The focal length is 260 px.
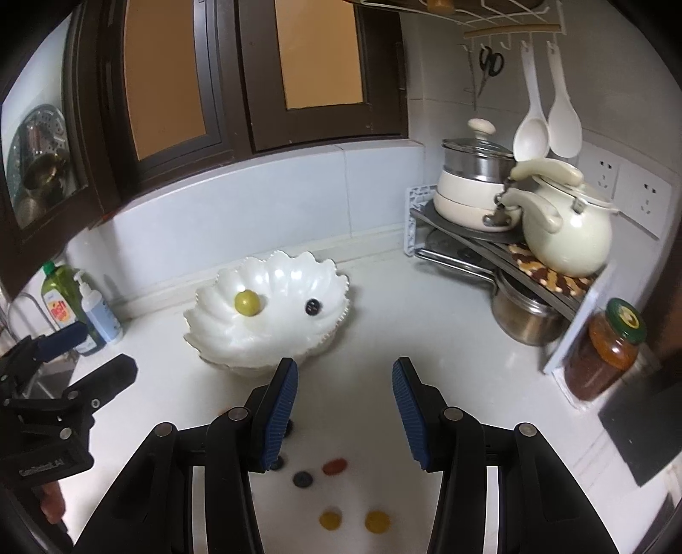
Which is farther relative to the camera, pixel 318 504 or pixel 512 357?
pixel 512 357

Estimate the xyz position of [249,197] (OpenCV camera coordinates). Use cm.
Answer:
(-18.5, -18.5, 46.1)

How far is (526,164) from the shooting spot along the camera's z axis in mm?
275

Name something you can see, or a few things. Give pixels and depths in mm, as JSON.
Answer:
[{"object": "steel pot", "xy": [527, 315], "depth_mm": 332}, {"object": "two-tier rack", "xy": [490, 250], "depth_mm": 365}]

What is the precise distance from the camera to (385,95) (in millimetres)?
461

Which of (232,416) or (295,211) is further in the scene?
(295,211)

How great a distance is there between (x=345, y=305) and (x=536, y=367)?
1.060 ft

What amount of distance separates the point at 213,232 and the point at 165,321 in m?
0.23

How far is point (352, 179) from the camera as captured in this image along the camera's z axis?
503 millimetres

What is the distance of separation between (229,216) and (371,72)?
17.21 inches

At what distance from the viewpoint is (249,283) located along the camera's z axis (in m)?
0.50

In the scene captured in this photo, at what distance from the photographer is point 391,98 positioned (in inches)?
18.43

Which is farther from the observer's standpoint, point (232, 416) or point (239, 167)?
point (239, 167)

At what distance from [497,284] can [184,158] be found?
2.339ft

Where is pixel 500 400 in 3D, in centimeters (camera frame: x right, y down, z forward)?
(21.6, 14.9, 29.7)

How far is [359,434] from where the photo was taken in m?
0.29

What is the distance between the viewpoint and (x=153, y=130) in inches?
16.11

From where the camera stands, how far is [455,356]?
36.8 centimetres
